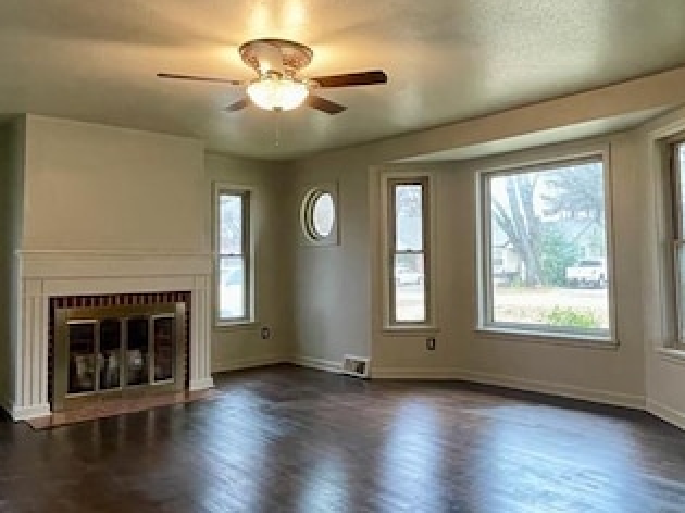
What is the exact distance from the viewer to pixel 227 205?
7.41m

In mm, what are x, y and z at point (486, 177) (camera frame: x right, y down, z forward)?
(1462, -811, 6119)

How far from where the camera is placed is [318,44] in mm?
3555

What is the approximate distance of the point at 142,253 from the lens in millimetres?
5855

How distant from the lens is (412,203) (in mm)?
6552

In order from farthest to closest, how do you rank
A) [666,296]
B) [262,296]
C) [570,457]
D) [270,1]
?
[262,296] > [666,296] > [570,457] > [270,1]

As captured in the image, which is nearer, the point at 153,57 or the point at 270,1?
the point at 270,1

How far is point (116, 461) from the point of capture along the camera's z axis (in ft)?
13.2

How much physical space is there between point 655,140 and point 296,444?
11.4ft

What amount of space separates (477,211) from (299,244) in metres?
2.34

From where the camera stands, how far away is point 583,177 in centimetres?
540

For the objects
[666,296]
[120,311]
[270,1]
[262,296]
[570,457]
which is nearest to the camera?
[270,1]

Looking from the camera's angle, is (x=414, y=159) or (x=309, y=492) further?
(x=414, y=159)

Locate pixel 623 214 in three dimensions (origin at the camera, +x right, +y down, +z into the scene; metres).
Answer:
(2.36, -0.36, 5.01)

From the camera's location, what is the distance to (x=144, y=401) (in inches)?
224

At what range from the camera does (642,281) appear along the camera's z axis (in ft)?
15.9

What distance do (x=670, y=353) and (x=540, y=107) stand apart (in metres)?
2.16

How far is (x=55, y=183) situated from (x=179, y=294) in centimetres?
148

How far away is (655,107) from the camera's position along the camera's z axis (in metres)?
4.19

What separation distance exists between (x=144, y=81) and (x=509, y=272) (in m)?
3.73

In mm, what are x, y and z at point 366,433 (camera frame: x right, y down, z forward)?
(186, 1262, 4481)

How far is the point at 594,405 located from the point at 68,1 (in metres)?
4.72
